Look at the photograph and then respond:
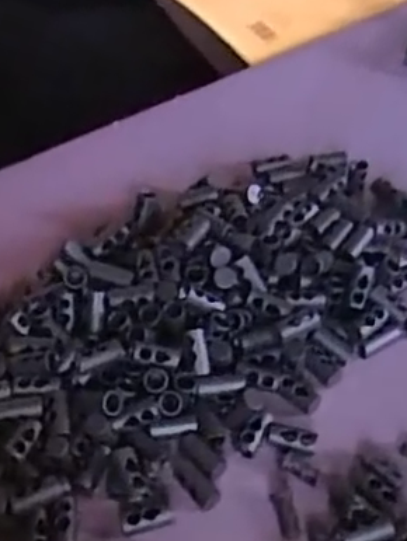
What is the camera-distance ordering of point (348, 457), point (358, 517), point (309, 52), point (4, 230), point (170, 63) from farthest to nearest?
point (170, 63) → point (309, 52) → point (4, 230) → point (348, 457) → point (358, 517)

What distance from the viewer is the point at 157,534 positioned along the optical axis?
0.277m

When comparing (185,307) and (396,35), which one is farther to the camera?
(396,35)

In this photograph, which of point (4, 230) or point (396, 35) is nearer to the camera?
point (4, 230)

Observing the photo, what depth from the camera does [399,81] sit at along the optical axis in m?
0.455

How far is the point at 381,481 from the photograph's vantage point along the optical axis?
28.8 centimetres

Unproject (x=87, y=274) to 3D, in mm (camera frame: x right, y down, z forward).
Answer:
(-48, 2, 330)

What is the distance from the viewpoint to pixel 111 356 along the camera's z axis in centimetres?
30.3

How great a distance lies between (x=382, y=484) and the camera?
28.8cm

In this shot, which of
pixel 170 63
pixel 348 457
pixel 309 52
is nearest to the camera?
pixel 348 457

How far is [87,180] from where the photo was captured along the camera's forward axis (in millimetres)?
397

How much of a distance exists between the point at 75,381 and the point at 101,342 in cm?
1.8

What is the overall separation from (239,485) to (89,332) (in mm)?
84

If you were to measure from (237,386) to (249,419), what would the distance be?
0.044 ft

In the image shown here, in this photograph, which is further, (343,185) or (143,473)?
(343,185)

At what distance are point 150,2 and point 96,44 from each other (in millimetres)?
58

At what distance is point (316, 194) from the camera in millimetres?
372

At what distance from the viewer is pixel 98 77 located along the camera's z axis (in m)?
0.696

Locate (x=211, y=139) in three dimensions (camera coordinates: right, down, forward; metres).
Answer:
(0.004, -0.067, 0.412)

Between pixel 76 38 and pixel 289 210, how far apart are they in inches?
15.63

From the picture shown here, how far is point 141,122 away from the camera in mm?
421

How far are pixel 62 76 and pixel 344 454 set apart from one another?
496 millimetres

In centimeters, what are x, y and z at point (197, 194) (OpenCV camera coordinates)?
(-0.3, -3.5, 37.0)
